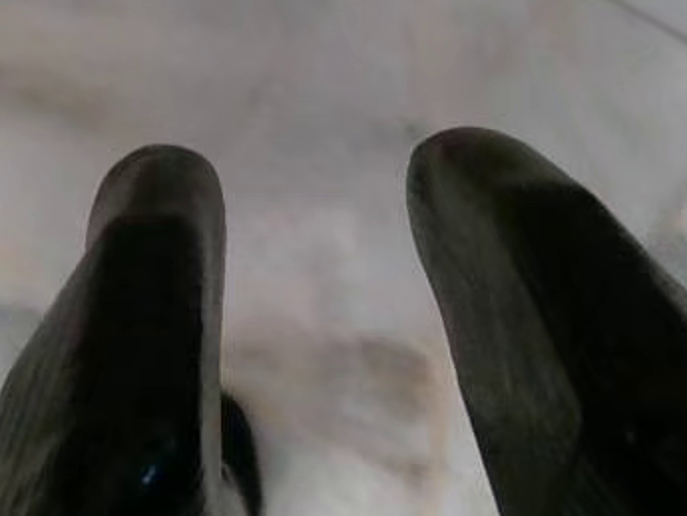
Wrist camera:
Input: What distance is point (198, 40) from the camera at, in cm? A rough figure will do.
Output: Point (198, 40) sits about 61 cm away.
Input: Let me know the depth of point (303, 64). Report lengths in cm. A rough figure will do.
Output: Roughly 62 cm from the viewpoint.
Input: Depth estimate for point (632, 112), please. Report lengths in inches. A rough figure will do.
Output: About 25 in.
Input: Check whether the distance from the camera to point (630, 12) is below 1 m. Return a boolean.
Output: True
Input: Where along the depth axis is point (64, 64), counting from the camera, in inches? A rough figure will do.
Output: Looks like 24 in.
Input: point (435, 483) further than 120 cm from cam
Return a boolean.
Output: False
